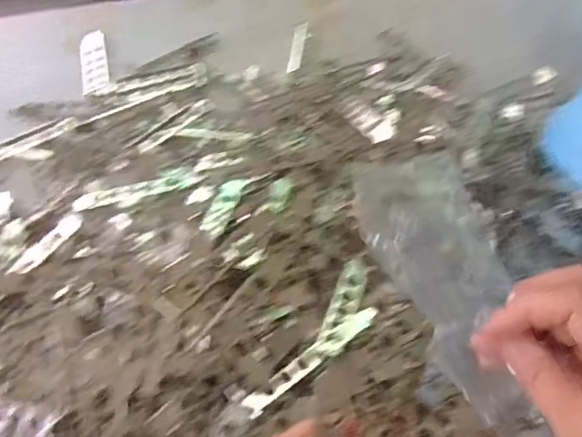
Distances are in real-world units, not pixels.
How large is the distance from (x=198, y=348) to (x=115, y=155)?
0.246 metres

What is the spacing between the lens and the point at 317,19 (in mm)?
745

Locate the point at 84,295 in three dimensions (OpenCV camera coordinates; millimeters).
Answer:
(-162, 61, 447)

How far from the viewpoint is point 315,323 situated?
45.2 centimetres

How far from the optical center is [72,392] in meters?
0.396

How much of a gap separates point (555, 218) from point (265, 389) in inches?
12.84

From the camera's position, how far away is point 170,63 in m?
0.686

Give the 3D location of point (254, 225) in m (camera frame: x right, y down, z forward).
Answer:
(-0.031, 0.006, 0.482)

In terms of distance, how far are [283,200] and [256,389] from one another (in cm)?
17.4

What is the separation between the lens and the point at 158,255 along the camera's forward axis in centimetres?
45.6

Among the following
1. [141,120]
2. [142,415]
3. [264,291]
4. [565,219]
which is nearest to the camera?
[142,415]

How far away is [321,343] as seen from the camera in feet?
1.378

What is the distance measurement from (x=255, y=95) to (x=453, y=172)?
0.756ft

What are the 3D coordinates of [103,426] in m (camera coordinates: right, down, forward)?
(-0.127, 0.141, 0.384)

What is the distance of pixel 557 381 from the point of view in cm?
29.5

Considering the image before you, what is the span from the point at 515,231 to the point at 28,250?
433 millimetres

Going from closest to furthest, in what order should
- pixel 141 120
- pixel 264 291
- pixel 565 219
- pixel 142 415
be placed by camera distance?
1. pixel 142 415
2. pixel 264 291
3. pixel 565 219
4. pixel 141 120

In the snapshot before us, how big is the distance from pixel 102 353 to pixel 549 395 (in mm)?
295

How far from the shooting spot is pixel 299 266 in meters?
0.476

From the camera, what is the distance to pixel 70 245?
487 mm

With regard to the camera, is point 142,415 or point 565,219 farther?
point 565,219

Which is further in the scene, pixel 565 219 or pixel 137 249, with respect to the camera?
pixel 565 219

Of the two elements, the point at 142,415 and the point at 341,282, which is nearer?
the point at 142,415
